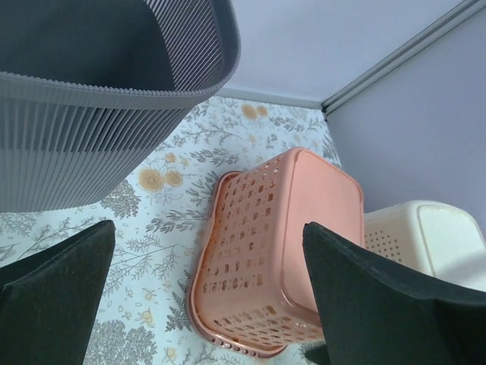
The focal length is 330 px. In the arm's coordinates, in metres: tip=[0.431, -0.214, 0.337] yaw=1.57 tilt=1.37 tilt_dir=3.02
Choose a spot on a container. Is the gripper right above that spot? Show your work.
Container: at (251, 302)
Going straight down, the gripper lands at: (77, 301)
Offset right in the image ~ 0.159 m
Offset up in the image ~ -0.005 m
Image right, in the arm's axes = (cos(yaw), sin(yaw)) = (cos(1.57), sin(1.57)) = (0.001, 1.000)
Image up, in the arm's axes = (-sin(yaw), cos(yaw)) = (-1.000, 0.001)
Move = offset right * image right + offset up * image up = 0.159 * (0.001, 1.000) + (-0.005) * (-1.000, 0.001) = (0.005, 0.159) m
Goal = tip + move = (0.431, -0.214) + (0.005, 0.159) = (0.436, -0.055) m
Distance to move = sqrt(0.005**2 + 0.159**2) = 0.159 m
Lined up (within 0.02 m)? 0.159 >= 0.02, so no
